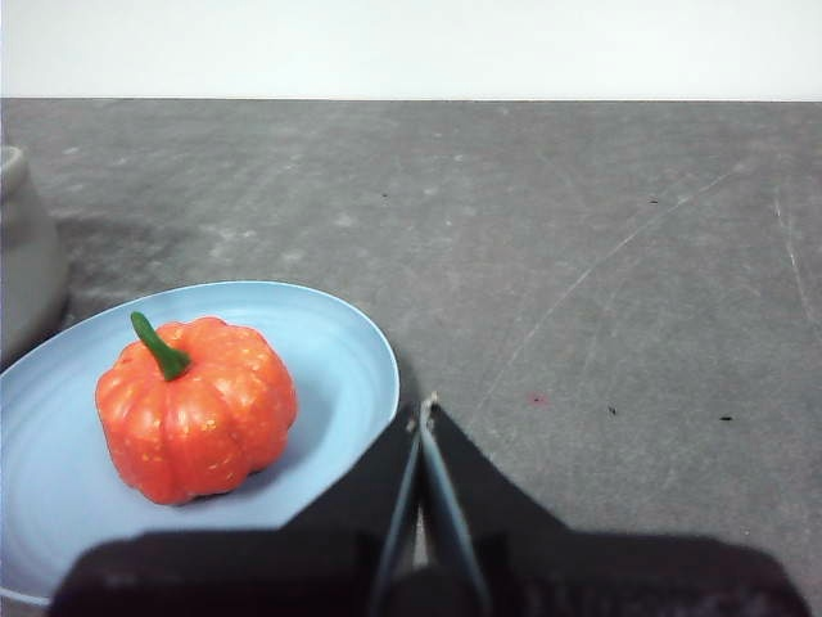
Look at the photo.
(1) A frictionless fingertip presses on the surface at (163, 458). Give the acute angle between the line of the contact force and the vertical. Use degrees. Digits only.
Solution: 84
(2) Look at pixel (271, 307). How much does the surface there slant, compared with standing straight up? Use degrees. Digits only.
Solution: 44
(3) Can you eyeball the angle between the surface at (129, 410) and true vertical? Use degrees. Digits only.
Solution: 63
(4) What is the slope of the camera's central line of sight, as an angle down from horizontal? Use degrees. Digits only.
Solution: 36
